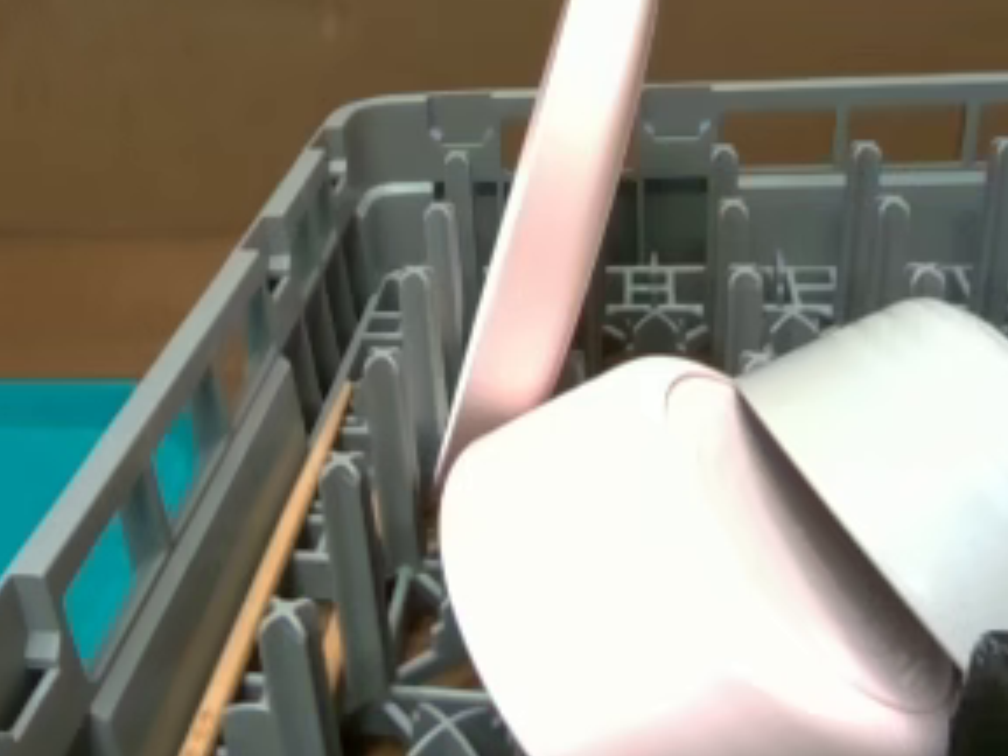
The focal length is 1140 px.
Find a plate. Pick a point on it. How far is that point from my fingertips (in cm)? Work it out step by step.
Where the fingertips would meet: pixel (403, 693), depth ≈ 9.5 cm
Plate: pixel (565, 176), depth ≈ 26.9 cm
Forward = object depth - fingertip depth = 26.9 - 9.5 = 17.4 cm
Right of the fingertips ≈ 3.8 cm
Down from the fingertips ≈ -5.8 cm
Distance = sqrt(forward^2 + right^2 + down^2) = sqrt(17.4^2 + 3.8^2 + (-5.8)^2) = 18.7 cm
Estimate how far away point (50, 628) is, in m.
0.253
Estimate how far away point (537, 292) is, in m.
0.276
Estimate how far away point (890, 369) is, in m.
0.224
